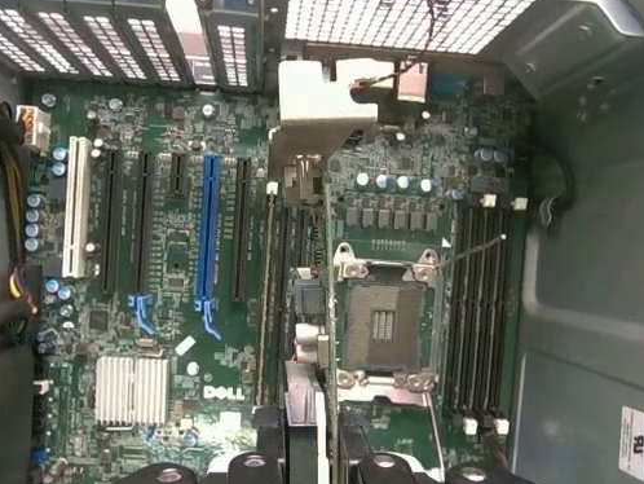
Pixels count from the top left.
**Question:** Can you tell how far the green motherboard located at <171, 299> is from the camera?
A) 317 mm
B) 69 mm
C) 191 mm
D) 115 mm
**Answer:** A)

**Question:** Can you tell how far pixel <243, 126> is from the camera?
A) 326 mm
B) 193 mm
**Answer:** A)

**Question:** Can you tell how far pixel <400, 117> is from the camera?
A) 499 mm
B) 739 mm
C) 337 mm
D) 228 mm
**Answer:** C)

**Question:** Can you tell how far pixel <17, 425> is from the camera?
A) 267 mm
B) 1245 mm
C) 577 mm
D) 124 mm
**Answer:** A)

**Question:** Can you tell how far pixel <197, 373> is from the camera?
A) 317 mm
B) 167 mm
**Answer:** A)

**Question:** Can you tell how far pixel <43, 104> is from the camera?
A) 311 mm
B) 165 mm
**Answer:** A)

